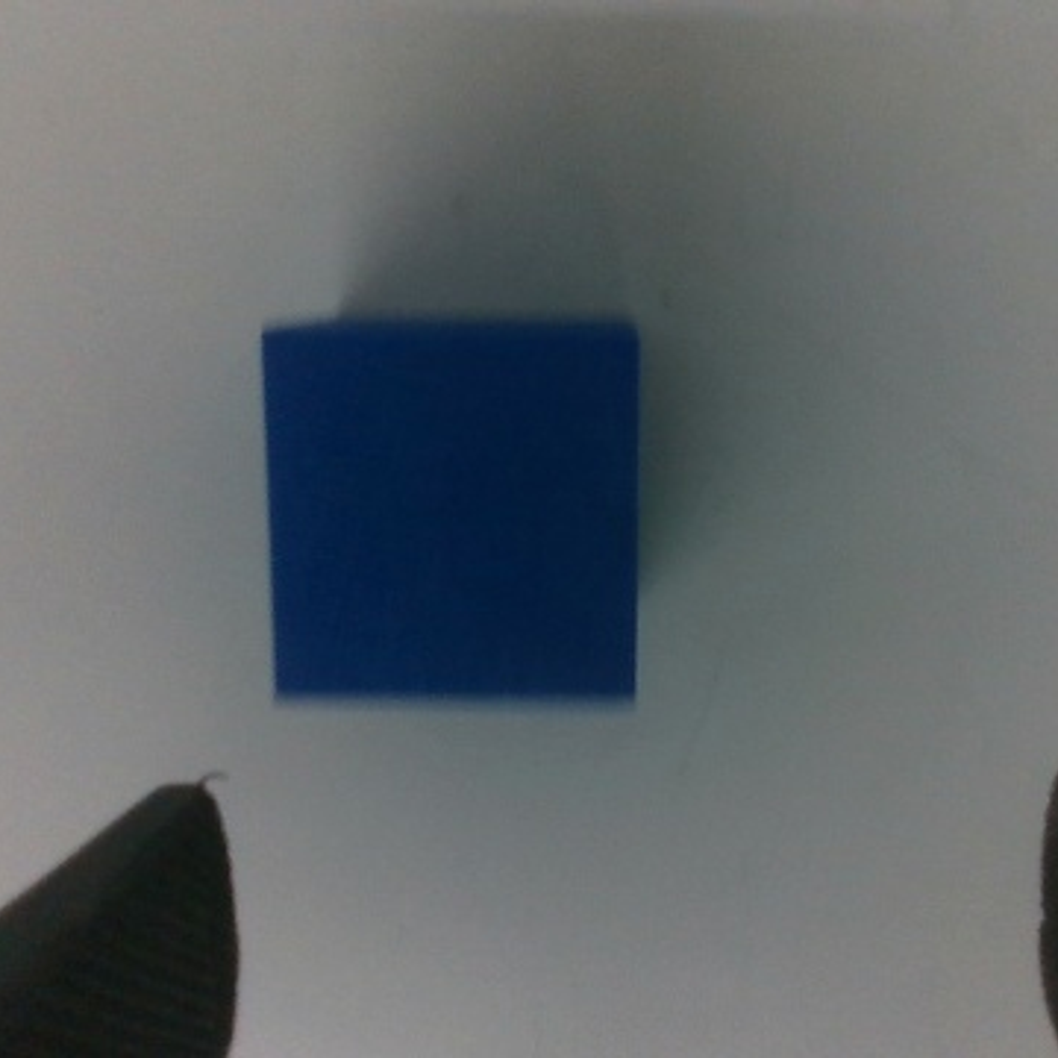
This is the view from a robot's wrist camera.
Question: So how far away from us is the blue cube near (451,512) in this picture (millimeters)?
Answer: 175 mm or so.

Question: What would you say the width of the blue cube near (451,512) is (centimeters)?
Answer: That'd be about 4.9 cm.

